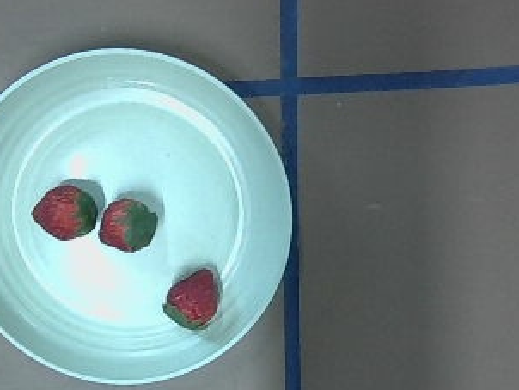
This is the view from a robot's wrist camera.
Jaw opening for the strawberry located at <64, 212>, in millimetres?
My estimate is 32 mm.
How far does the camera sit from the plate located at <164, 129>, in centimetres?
Roughly 46.9 cm from the viewpoint.
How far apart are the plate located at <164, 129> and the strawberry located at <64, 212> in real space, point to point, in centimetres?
Straight line: 7.5 cm.
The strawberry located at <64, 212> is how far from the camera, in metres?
Somewhere near 0.453 m.
